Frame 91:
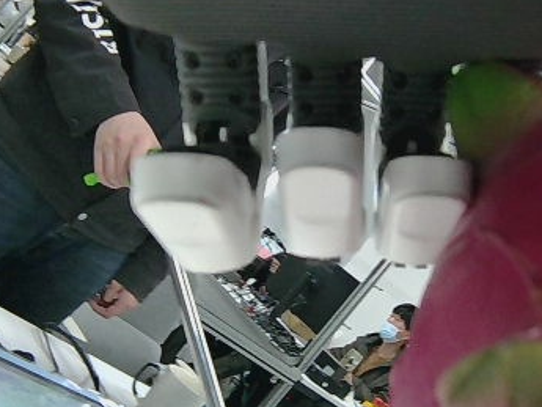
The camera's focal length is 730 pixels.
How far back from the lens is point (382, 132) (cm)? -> 13.5
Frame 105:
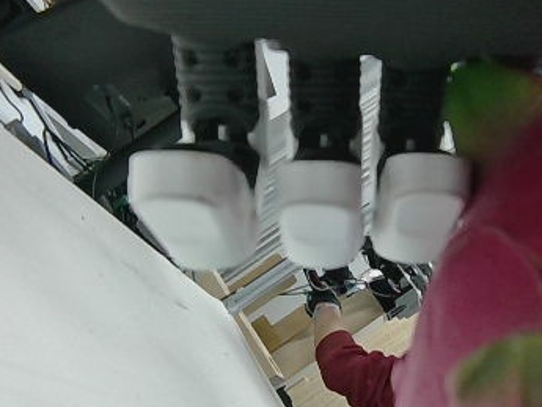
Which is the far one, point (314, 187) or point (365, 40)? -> point (314, 187)
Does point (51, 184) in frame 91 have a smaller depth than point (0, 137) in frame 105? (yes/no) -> no
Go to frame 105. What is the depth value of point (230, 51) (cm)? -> 12.3
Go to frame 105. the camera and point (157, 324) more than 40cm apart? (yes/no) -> yes
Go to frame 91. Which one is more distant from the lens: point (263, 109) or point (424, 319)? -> point (263, 109)
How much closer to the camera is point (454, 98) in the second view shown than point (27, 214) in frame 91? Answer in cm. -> 111.3
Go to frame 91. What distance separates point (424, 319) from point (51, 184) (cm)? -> 116.8
